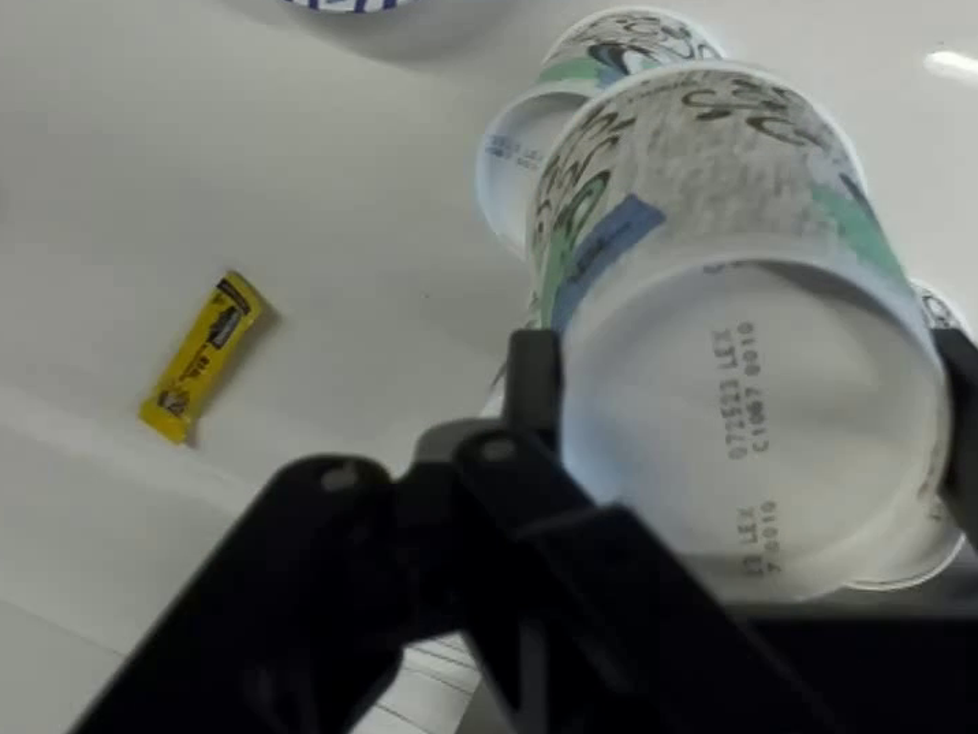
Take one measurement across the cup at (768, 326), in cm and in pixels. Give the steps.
Physical span ≈ 5.2 cm
Edges: (565, 365), (916, 299)
Span in pixels = √((916 - 565)² + (365 - 299)²) = 357 px
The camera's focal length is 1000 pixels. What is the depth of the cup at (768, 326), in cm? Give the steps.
Depth = focal length · physical span / span in pixels = 1000 · 5.2 / 357 = 14.6 cm
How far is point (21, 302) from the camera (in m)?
0.537
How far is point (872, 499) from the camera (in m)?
0.154
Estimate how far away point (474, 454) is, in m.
0.121
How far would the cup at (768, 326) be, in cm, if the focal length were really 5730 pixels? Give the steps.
Depth = focal length · physical span / span in pixels = 5730 · 5.2 / 357 = 83.5 cm
